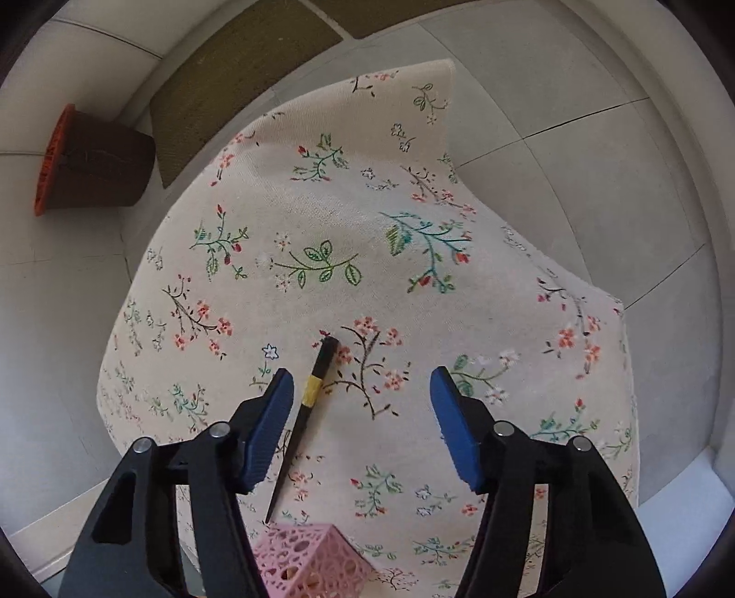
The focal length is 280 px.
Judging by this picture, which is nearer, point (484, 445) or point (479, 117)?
point (484, 445)

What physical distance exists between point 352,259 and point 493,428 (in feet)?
0.288

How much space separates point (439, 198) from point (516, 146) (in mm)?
285

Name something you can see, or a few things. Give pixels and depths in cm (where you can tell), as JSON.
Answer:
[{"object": "cloth-covered table", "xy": [506, 285], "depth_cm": 11.5}, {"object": "pink holder", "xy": [308, 557]}]

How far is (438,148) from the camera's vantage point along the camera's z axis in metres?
0.176

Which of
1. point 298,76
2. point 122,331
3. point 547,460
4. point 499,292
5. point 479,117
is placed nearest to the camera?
point 547,460

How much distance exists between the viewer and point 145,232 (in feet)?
1.733

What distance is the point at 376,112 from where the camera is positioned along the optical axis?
0.476ft

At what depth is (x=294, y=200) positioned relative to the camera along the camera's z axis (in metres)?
0.121

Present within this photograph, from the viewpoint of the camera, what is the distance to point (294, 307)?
136 mm

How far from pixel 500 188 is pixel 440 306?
30.4cm

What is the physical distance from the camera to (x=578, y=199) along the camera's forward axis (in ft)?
0.980

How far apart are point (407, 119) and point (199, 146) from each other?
1.672 feet

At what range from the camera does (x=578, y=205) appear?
0.986ft

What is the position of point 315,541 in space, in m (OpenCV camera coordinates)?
(-0.034, 0.171, 0.149)

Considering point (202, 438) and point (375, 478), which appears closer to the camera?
point (202, 438)

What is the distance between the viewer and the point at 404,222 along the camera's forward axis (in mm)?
119

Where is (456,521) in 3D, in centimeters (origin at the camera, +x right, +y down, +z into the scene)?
(6.1, 14.1, 13.7)
